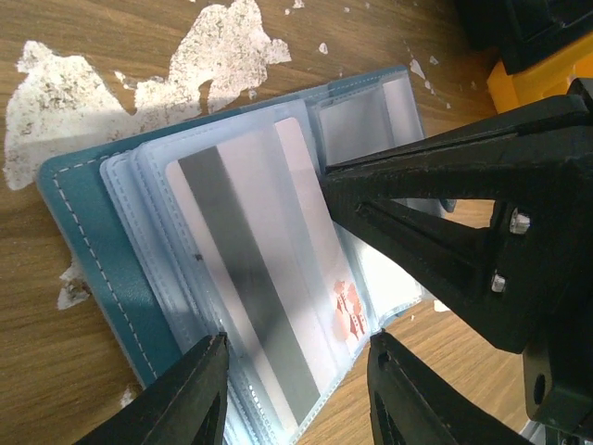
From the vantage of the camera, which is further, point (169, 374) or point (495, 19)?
point (495, 19)

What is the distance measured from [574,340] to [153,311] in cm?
10.9

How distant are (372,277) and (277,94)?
0.262 ft

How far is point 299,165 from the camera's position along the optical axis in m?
0.12

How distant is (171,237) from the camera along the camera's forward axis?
0.295 ft

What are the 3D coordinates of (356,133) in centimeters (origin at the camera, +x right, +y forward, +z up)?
(2.3, 13.9, 3.5)

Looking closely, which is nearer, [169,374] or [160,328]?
[169,374]

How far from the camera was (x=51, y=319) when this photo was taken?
0.276 feet

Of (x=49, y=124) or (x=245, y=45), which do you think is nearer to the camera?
(x=49, y=124)

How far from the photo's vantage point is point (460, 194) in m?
0.10

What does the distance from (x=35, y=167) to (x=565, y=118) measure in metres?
0.14

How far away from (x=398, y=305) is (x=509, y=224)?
0.07 m

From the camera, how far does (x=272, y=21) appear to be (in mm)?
125

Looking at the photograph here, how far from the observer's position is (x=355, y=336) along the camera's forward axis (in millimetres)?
138

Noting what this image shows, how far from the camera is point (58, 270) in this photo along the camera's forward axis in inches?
3.35

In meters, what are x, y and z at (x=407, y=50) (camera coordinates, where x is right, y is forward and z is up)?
(0.056, 0.179, 0.087)

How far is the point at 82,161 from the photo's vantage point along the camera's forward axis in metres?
0.09

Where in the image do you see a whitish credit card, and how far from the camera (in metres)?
(269, 250), 0.108 metres

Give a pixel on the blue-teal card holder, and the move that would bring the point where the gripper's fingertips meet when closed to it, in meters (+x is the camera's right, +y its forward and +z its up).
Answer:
(79, 232), offset (-0.052, -0.010, 0.033)
